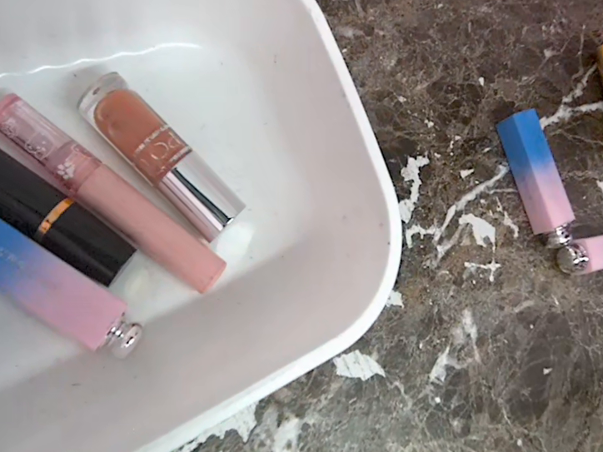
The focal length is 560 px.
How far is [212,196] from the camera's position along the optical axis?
25.4 centimetres

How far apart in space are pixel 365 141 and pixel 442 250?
0.106 meters

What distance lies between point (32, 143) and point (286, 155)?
0.342 feet

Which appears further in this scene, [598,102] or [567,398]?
[598,102]

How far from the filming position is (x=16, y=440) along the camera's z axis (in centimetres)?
22.8

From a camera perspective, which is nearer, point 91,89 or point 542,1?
point 91,89

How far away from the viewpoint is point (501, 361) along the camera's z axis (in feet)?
1.003

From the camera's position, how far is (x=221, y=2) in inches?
9.95

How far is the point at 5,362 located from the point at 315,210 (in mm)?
136

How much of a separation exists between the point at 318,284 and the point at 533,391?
0.497 feet

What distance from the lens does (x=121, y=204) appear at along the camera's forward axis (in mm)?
243

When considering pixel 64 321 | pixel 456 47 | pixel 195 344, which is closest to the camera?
pixel 64 321

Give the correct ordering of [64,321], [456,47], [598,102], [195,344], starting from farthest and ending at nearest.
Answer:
[598,102]
[456,47]
[195,344]
[64,321]

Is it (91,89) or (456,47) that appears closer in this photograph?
(91,89)

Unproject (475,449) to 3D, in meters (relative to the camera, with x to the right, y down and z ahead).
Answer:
(0.094, 0.113, 0.290)

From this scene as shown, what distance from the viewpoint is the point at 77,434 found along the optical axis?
0.231 m

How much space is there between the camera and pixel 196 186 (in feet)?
0.827

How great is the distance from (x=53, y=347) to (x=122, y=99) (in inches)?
3.87

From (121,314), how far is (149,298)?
23 millimetres

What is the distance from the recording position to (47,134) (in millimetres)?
242

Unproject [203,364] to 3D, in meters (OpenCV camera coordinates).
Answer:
(-0.039, 0.054, 0.245)

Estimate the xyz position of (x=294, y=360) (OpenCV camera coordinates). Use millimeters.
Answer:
(-1, 45, 202)

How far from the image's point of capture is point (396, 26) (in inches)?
12.86
